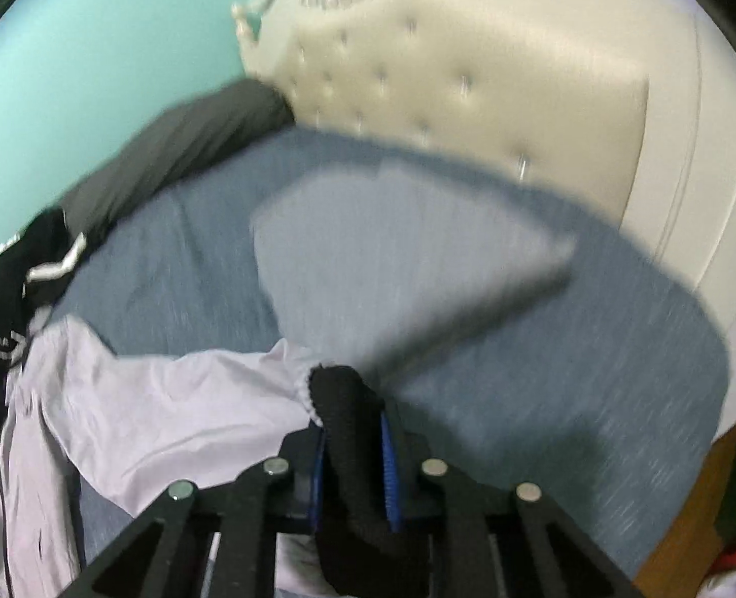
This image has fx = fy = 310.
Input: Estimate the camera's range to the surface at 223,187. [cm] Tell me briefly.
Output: The camera is 60.1cm from the surface at 223,187.
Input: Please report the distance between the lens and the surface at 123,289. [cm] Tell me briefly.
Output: Approximately 41.6cm.
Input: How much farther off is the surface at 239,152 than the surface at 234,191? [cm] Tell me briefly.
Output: By about 20.0cm.
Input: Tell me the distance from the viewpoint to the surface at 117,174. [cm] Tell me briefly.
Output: Roughly 62.1cm.
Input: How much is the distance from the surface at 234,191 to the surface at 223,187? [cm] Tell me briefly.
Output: Roughly 6.5cm in a straight line.
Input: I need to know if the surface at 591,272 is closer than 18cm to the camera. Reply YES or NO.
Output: NO.
